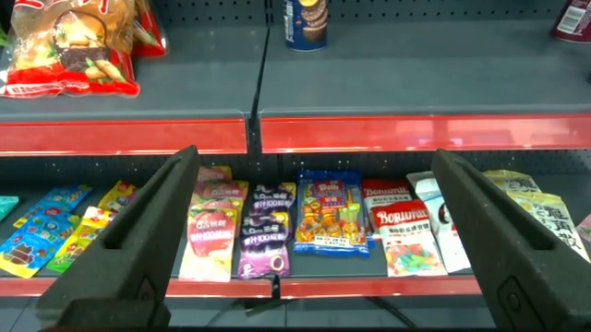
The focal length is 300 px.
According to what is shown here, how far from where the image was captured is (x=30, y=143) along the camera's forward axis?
362mm

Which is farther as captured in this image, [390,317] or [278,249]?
[390,317]

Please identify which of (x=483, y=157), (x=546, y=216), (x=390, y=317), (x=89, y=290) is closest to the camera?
(x=89, y=290)

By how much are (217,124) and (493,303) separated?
0.993 feet

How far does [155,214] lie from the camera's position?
9.1 centimetres

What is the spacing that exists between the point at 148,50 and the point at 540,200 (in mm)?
904

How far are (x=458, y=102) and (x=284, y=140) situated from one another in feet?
0.666

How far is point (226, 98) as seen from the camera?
0.368m

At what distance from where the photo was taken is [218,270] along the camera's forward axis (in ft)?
2.071

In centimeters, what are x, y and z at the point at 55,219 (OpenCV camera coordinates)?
(-57.8, 11.4, 72.5)

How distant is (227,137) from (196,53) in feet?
0.684

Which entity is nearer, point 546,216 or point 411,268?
point 411,268

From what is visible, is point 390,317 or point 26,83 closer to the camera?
point 26,83

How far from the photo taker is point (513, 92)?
361 millimetres

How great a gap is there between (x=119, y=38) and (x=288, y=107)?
0.846 ft

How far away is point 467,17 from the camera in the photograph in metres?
0.544

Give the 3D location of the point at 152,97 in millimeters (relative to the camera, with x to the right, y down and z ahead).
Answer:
(-178, -94, 374)

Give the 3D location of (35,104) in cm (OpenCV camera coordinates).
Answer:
(-32.4, -8.5, 37.4)

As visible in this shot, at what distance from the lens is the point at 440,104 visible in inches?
13.50

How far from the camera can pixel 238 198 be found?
74.2 centimetres

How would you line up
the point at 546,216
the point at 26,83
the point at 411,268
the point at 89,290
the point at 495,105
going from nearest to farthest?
1. the point at 89,290
2. the point at 495,105
3. the point at 26,83
4. the point at 411,268
5. the point at 546,216

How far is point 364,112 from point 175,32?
1.306 feet

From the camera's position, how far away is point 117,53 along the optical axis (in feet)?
1.272
